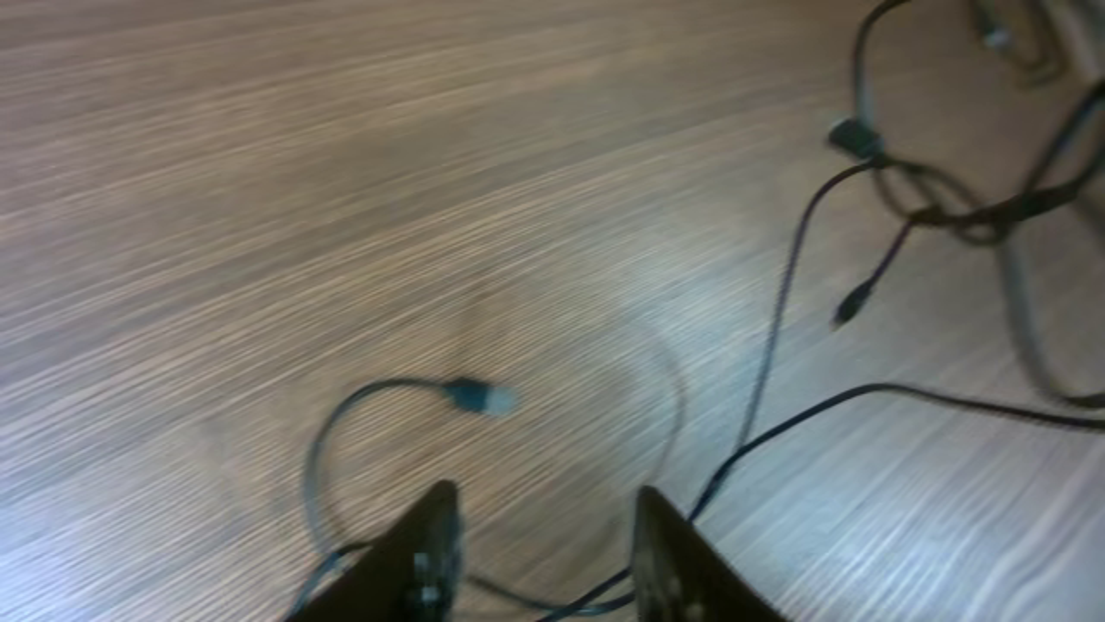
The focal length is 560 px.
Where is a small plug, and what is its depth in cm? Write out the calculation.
Location: (480, 398)
Endpoints: (445, 390), (514, 403)
Size in the image = sqrt((514 - 445)^2 + (403 - 390)^2) = 70 px
Actual size ≈ 3.6 cm
Depth = focal length * actual size / size in the image = 560 * 3.6 / 70 = 28.8 cm
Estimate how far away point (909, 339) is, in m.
0.42
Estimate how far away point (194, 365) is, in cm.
23.8
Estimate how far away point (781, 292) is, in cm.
38.1
